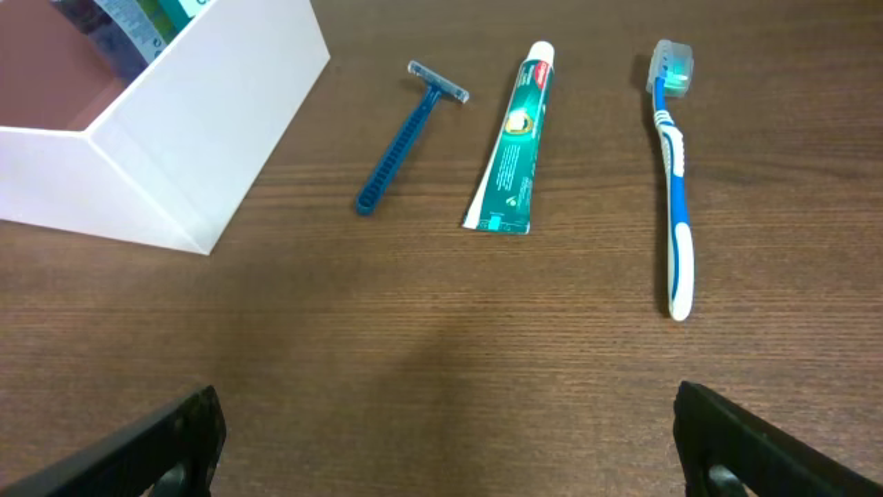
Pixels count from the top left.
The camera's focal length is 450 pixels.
[request] Is the toothpaste tube located at (498,213) on the gripper's right or left side?
[reply] right
[request] As viewed from the wrist camera, by how much is the blue razor located at (439,87) above or below the gripper's line? Round it. Say it as you would aloud.
[reply] four centimetres up
[request] Forward distance along the gripper's pointing direction, fingertips to the blue razor located at (439,87)? Round it. Say it as you would aloud.
[reply] twenty-five centimetres
[request] How far must I push the gripper forward so the fingertips line up with the toothpaste tube located at (498,213)? Round it. Say it as you would aloud.
[reply] fifteen centimetres
